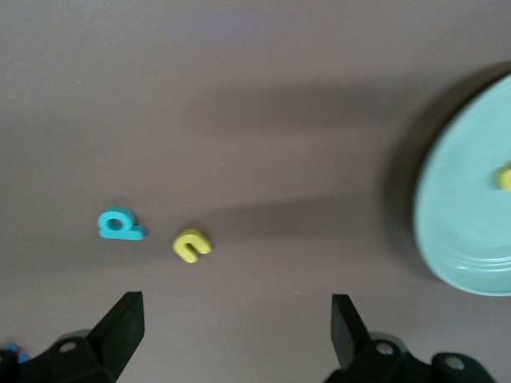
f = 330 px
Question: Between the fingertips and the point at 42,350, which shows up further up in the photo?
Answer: The fingertips.

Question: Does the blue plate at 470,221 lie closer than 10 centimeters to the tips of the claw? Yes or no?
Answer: No.

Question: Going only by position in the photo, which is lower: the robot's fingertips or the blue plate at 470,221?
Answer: The robot's fingertips.

